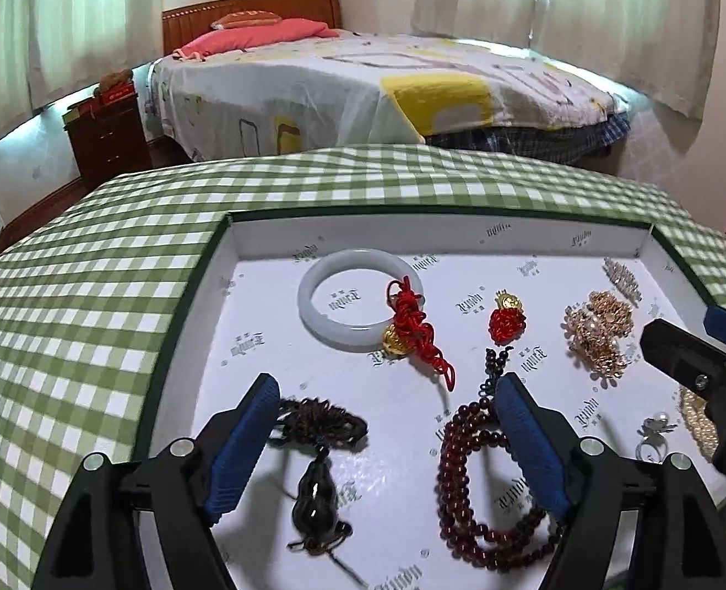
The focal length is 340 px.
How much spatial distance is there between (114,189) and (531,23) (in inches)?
71.75

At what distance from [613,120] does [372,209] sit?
1.378 m

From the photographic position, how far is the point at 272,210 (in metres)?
0.198

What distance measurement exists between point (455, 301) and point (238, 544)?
0.165m

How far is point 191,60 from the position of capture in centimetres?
119.4

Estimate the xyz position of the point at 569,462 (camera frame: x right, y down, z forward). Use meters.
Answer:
(0.049, 0.041, 0.064)

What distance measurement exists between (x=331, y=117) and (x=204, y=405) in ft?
1.384

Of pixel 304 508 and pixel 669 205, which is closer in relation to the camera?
pixel 304 508

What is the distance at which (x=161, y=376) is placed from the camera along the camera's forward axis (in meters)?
0.120

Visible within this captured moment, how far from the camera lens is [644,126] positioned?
981mm

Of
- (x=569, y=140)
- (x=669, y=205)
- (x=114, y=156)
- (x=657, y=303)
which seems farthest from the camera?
(x=114, y=156)

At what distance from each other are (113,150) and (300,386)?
1.997 m

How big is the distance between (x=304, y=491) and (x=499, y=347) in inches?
4.64

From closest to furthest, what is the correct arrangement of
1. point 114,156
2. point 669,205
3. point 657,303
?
point 657,303 < point 669,205 < point 114,156

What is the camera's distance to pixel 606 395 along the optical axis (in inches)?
5.48

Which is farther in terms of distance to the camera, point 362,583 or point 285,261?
point 285,261

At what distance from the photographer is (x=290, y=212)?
199 mm

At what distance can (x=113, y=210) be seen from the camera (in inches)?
10.97

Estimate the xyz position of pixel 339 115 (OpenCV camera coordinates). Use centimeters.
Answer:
(-3.6, -24.6, 42.2)

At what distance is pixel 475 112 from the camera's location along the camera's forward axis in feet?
1.471

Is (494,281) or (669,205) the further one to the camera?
(669,205)

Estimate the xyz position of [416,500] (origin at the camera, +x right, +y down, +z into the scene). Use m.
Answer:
(0.020, 0.080, 0.114)

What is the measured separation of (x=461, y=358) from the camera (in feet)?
0.530
